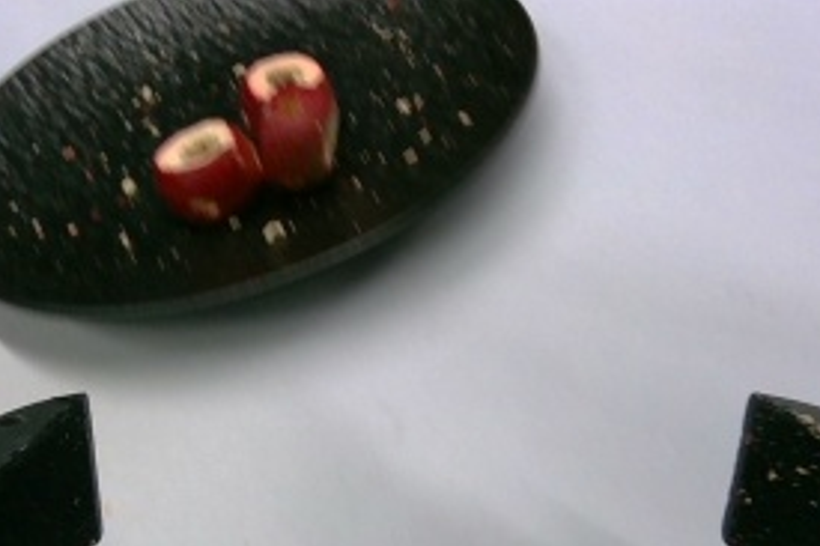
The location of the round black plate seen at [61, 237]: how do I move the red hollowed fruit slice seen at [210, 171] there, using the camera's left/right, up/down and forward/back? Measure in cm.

4.9 cm to the left, then 1.5 cm down, then 1.7 cm forward

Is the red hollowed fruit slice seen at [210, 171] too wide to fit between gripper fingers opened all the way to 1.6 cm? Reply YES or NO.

YES

